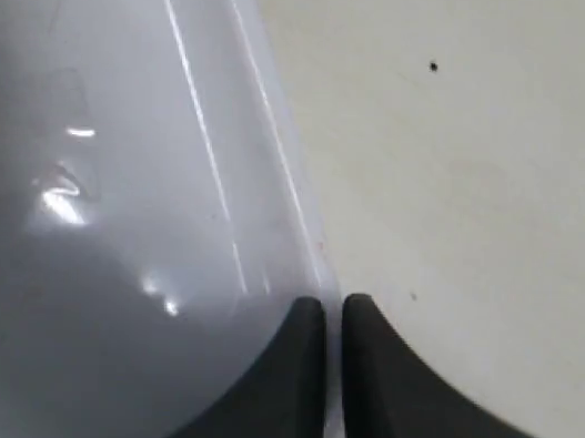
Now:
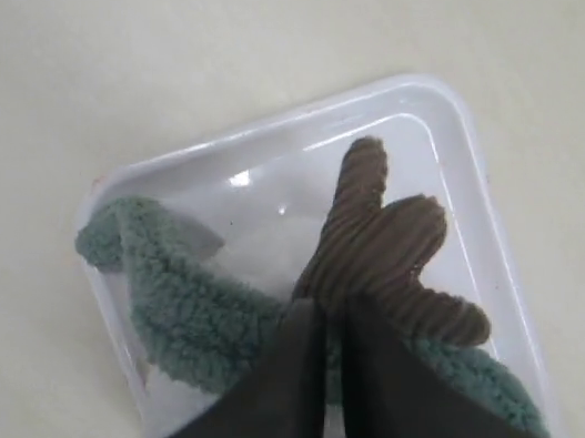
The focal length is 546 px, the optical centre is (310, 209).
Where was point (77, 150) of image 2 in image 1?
out of view
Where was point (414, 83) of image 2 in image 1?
out of view
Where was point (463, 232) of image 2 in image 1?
out of view
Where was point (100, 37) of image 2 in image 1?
out of view
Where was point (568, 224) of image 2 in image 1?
out of view
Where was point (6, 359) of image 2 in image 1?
out of view
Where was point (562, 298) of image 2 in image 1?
out of view
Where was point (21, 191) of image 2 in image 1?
out of view
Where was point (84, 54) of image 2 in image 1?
out of view
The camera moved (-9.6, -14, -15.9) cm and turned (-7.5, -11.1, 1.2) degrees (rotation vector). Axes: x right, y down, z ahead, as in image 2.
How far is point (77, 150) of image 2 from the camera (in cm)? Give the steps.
In image 1: out of view, so can't triangulate
Estimated depth ≈ 25.5 cm
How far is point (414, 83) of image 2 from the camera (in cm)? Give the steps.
In image 1: out of view, so can't triangulate
Estimated depth ≈ 26.9 cm
